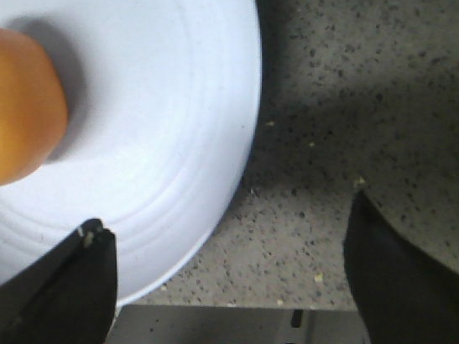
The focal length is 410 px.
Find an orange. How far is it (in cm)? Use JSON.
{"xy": [9, 105], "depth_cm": 16.9}
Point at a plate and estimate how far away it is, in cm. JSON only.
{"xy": [146, 27], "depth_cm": 19.8}
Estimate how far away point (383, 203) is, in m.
0.179
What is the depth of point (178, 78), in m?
0.195
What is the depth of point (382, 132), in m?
0.176
